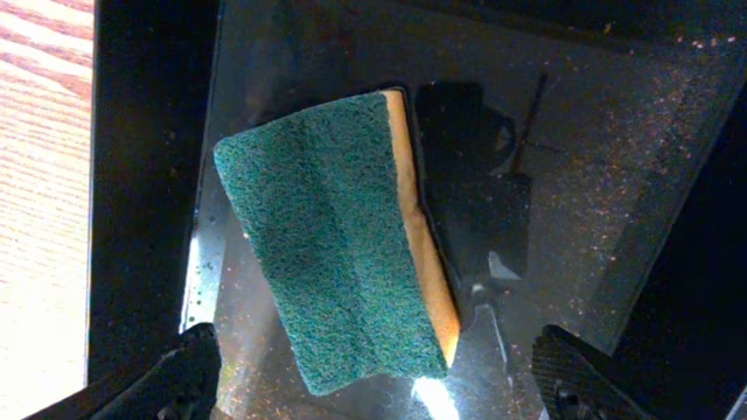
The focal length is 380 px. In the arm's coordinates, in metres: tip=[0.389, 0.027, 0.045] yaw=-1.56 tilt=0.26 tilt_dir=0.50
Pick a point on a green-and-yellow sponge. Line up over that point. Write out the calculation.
Green-and-yellow sponge: at (333, 244)
Where the gripper would land: (381, 308)
Gap right in the picture ≈ -0.015 m
Gap up in the picture ≈ 0.019 m
Picture right, in the arm's axes = (cos(yaw), sin(yaw)) = (cos(-1.56), sin(-1.56)) = (0.011, -1.000)
Picture up, in the arm's axes = (-sin(yaw), cos(yaw)) = (1.000, 0.011)
Move = gap right * picture right + gap up * picture up = -0.015 * (0.011, -1.000) + 0.019 * (1.000, 0.011) = (0.019, 0.015) m
Goal = tip + move = (0.389, 0.027) + (0.019, 0.015) = (0.408, 0.042) m
Length of the move = sqrt(0.019^2 + 0.015^2) = 0.024 m
Already lined up (within 0.02 m)? 0.024 >= 0.02, so no
